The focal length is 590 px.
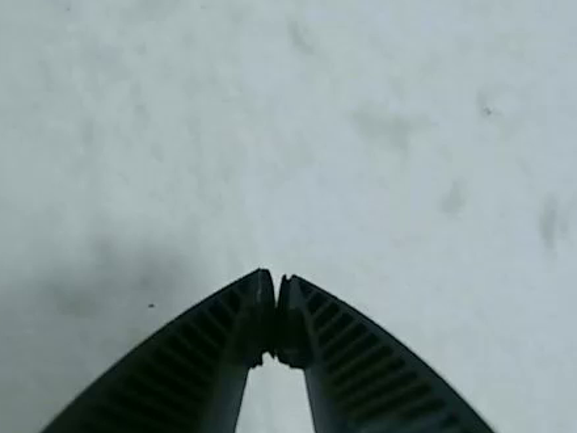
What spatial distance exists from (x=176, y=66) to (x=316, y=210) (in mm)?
47

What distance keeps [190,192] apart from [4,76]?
0.149 ft

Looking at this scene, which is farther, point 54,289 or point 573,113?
point 573,113

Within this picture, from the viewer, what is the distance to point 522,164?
163 mm

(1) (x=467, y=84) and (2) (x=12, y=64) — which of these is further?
(1) (x=467, y=84)

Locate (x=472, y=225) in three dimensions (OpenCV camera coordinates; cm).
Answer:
(4.8, 0.2, 15.5)

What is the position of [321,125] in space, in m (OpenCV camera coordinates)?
(0.008, -0.022, 0.146)

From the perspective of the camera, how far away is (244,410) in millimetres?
132

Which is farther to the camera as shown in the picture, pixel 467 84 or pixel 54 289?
pixel 467 84

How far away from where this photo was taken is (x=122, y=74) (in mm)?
133

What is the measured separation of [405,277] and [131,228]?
6.7cm

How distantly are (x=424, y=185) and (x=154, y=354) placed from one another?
8.4 centimetres

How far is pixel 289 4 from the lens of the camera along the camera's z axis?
0.147 meters

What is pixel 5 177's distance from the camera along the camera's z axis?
12.4cm

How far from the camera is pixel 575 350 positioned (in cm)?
16.0

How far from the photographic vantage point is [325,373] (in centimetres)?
9.6

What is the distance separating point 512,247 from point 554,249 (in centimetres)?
1.3

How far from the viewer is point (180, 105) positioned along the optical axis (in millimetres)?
136

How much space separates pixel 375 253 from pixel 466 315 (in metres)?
0.029

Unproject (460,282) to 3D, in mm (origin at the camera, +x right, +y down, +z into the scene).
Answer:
(44, 17, 152)

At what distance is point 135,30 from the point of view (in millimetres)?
135
